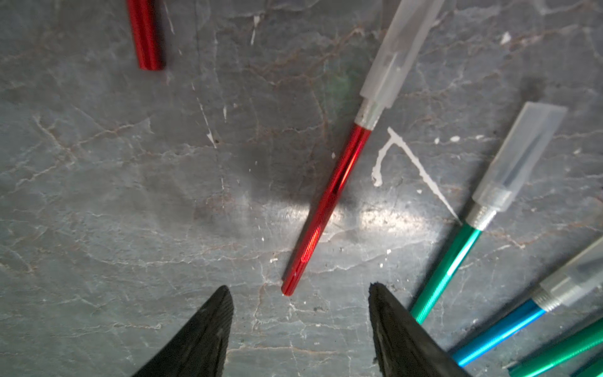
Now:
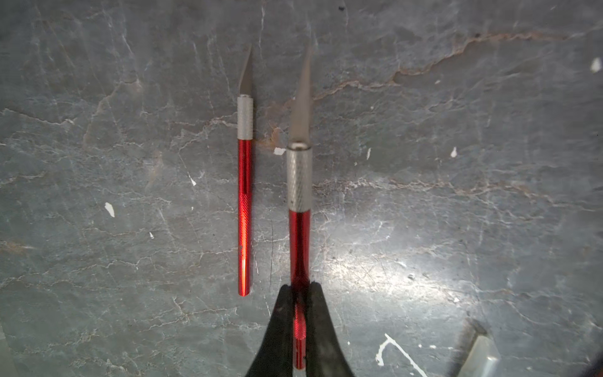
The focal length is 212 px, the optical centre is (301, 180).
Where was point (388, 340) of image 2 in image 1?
[393, 140]
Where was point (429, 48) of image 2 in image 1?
out of view
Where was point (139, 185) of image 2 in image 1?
out of view
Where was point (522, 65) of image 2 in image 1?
out of view
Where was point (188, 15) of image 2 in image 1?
out of view
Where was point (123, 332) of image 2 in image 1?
out of view
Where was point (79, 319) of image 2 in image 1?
out of view
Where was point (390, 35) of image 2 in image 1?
out of view
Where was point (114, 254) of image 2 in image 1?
out of view
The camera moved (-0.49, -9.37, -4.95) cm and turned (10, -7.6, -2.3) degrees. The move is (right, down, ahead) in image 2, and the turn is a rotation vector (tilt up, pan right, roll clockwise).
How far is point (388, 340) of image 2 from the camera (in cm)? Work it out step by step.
Match in image 1: (393, 140)
Lens distortion: small, but non-square pixels can throw off triangulation
Depth ≈ 13.4 cm
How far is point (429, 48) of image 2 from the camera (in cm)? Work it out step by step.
Match in image 1: out of view, so can't triangulate
Depth ≈ 9.2 cm
